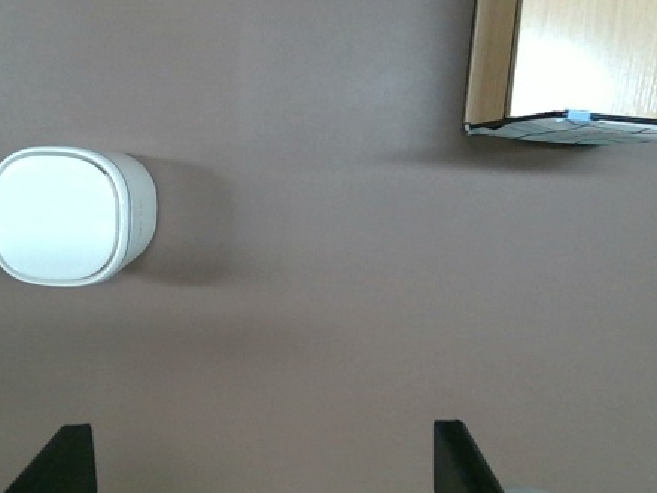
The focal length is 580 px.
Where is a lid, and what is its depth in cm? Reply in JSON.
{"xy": [52, 203], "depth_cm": 52.2}
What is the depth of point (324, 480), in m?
0.690
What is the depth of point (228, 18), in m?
0.631
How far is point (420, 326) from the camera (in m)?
0.668
